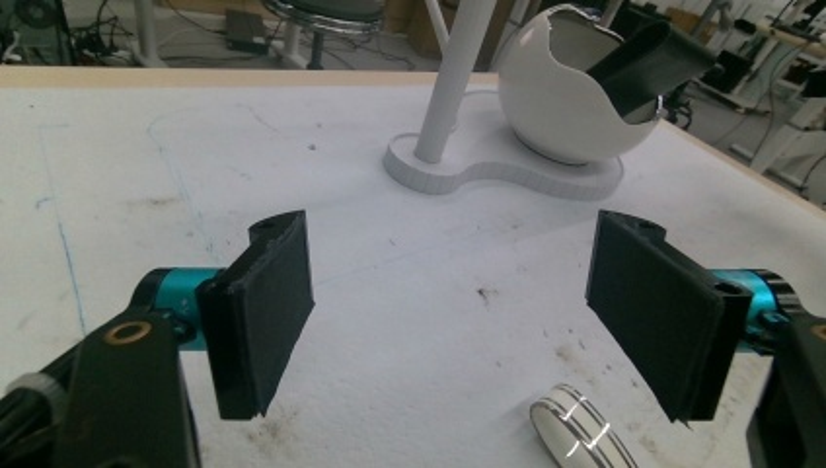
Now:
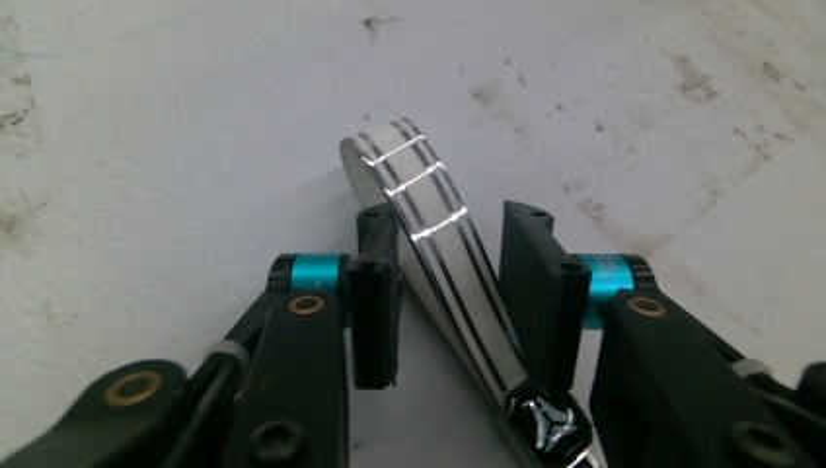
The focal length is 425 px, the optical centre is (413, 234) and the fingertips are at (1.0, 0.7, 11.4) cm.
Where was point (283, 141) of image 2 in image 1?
[450, 377]
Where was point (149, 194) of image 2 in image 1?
[368, 411]
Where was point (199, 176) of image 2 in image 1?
[400, 399]
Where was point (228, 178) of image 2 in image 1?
[420, 403]
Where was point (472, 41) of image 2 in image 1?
[546, 313]
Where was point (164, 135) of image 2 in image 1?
[368, 364]
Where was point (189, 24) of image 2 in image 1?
[366, 276]
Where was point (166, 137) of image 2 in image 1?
[370, 365]
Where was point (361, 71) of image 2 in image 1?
[485, 328]
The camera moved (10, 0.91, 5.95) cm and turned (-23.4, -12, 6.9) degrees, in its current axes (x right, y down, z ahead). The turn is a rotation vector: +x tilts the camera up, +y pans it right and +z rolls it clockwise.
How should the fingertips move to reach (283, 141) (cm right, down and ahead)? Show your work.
In image 1: (450, 377)
Lens distortion: small
Without the rotation = (450, 377) rotated by (23.4, 12, -6.9) degrees = (546, 189)
Disparity in x = 546 − 283 = 263 px
Pixels from centre = 546 − 413 = 133 px
Depth = (focal length × move right − pixels from centre × move ahead) / disparity = (425 × 10 − 133 × 5.95) / 263 = (4250 − 791.35) / 263 = 3458.65 / 263 = 13.2 cm
Right of the camera = (x − centre x) × depth / focal length = (283 − 413) × 13.2 / 425 = -4.0 cm
Down from the camera = (y − centre y) × depth / focal length = (141 − 234) × 13.2 / 425 = -2.9 cm
From the fingertips = (right, down, depth) − fingertips = (-4.0, -2.9, 13.2) − (1.0, 0.7, 11.4) = (-5.0, -3.6, 1.8) cm
If I closed now, would that point be between the fingertips? no
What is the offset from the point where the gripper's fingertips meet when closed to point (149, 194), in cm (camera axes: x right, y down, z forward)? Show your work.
In image 1: (368, 411)
Lens distortion: small
Without the rotation = (368, 411) rotated by (23.4, 12, -6.9) degrees = (468, 227)
Disparity in x = 468 − 149 = 319 px
Pixels from centre = 468 − 413 = 55 px
Depth = (focal length × move right − pixels from centre × move ahead) / disparity = (425 × 10 − 55 × 5.95) / 319 = (4250 − 327.25) / 319 = 3922.75 / 319 = 12.3 cm
Right of the camera = (x − centre x) × depth / focal length = (149 − 413) × 12.3 / 425 = -7.6 cm
Down from the camera = (y − centre y) × depth / focal length = (194 − 234) × 12.3 / 425 = -1.2 cm
From the fingertips = (right, down, depth) − fingertips = (-7.6, -1.2, 12.3) − (1.0, 0.7, 11.4) = (-8.6, -1.9, 0.9) cm
If I closed now, would that point be between the fingertips? no
